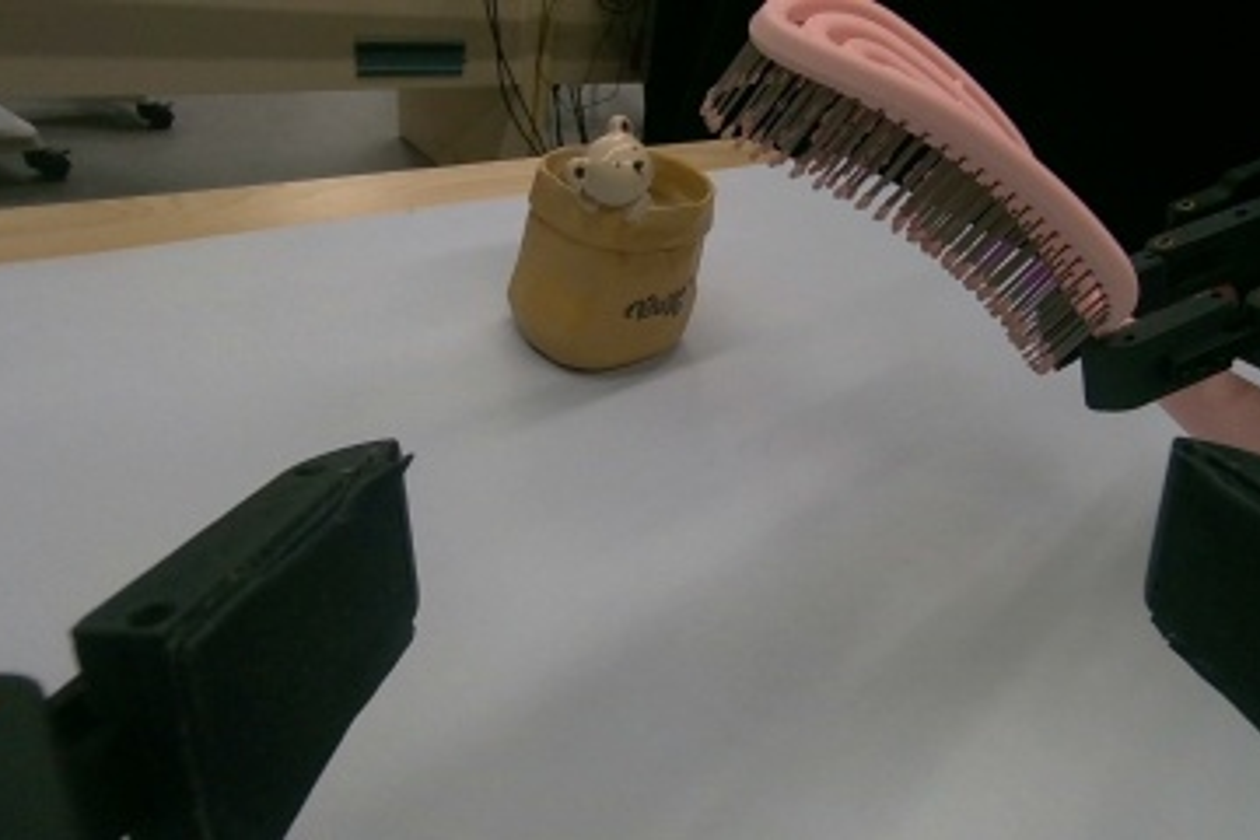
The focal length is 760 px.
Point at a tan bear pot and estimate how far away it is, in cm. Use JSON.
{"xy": [603, 267], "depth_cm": 30.6}
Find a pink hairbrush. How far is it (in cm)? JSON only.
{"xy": [841, 96], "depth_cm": 15.5}
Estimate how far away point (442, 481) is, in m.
0.268
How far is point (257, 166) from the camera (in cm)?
172.7
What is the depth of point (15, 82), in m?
1.070
